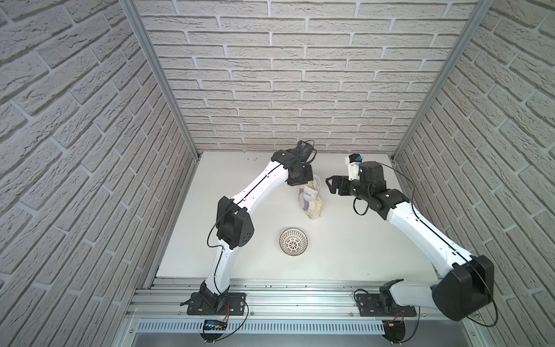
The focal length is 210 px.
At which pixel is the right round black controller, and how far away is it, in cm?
(395, 330), 70.2 cm
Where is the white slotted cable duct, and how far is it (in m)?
(194, 326), 0.710 m
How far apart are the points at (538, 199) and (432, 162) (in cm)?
42.5
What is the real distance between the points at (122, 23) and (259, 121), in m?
0.607
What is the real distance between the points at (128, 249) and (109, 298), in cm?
14.8
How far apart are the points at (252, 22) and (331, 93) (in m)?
0.431
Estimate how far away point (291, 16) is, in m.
0.736
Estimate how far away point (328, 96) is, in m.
0.973
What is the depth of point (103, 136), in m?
0.618
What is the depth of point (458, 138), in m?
0.812
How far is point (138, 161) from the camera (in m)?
0.773
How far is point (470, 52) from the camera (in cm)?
77.1
